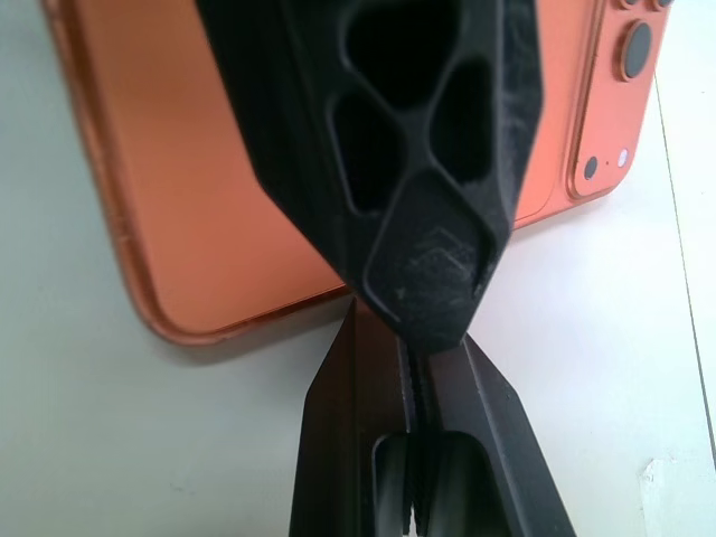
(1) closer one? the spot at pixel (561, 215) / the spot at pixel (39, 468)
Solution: spot at pixel (39, 468)
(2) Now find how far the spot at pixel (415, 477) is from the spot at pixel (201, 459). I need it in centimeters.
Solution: 4.0
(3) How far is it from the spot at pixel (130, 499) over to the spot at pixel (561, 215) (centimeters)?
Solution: 14.3
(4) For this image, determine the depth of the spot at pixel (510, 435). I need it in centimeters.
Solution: 5.9
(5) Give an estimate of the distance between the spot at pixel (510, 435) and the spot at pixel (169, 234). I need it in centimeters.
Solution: 5.9
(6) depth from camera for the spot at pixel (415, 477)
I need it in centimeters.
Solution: 6.3
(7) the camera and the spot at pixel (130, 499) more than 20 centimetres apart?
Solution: No.
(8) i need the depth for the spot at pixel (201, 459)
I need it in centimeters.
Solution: 7.9
